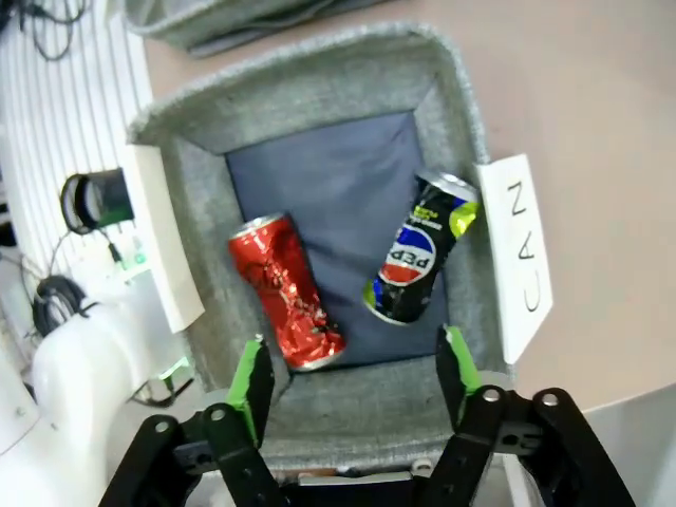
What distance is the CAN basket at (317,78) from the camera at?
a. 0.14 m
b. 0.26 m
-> b
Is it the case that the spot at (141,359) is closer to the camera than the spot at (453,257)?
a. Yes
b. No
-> b
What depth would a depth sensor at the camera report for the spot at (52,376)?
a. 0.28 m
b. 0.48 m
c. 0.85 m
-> a
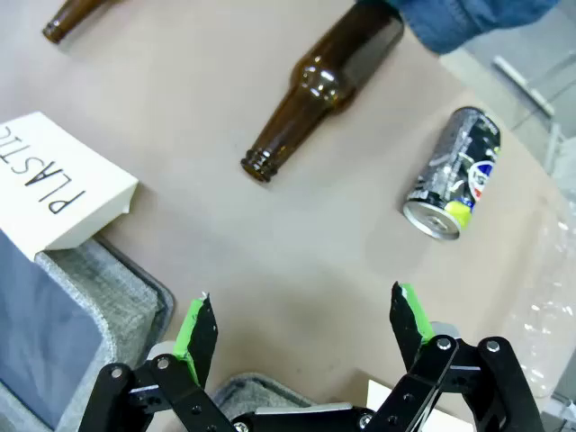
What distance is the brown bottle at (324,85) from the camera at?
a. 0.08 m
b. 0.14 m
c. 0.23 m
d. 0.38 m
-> c
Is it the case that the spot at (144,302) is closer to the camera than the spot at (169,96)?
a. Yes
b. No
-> a
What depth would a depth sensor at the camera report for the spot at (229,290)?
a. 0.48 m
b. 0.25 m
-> b
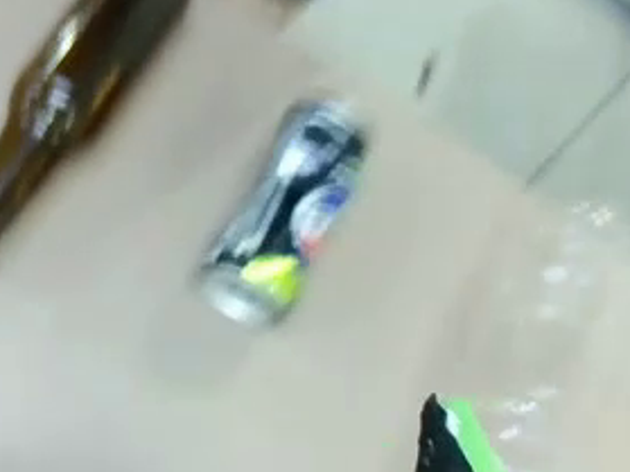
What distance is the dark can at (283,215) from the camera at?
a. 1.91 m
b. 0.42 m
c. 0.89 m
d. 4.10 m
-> b
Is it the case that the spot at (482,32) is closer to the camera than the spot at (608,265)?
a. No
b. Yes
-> a
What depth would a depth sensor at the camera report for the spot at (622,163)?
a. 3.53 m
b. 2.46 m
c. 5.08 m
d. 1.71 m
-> d
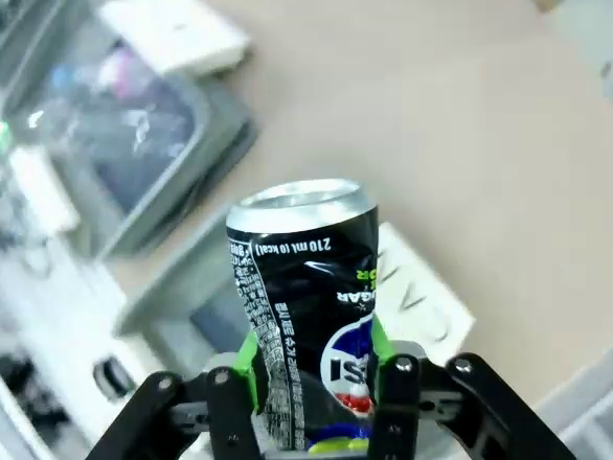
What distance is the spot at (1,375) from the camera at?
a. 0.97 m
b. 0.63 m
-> b
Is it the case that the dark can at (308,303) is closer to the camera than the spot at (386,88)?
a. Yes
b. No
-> a
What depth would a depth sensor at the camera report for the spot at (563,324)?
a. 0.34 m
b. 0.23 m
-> a
